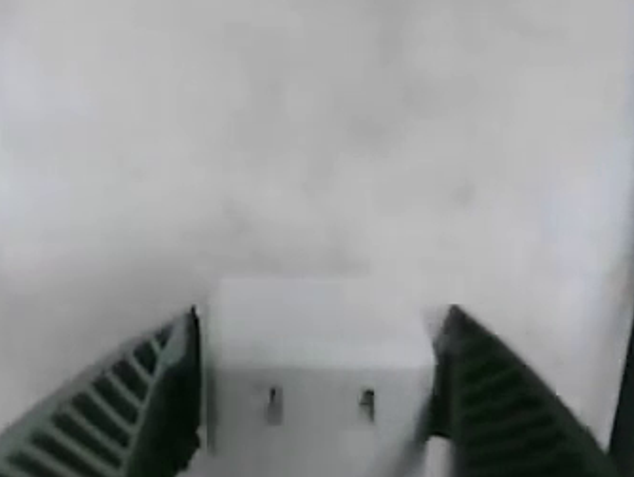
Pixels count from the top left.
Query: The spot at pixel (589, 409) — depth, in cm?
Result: ~14.6 cm
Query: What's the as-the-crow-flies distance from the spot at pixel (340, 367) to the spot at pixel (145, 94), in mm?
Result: ~42 mm
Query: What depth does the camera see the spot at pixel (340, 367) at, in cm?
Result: ~10.8 cm
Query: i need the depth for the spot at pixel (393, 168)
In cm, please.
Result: ~11.8 cm
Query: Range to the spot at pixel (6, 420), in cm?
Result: ~13.6 cm
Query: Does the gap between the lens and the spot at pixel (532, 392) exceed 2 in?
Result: Yes
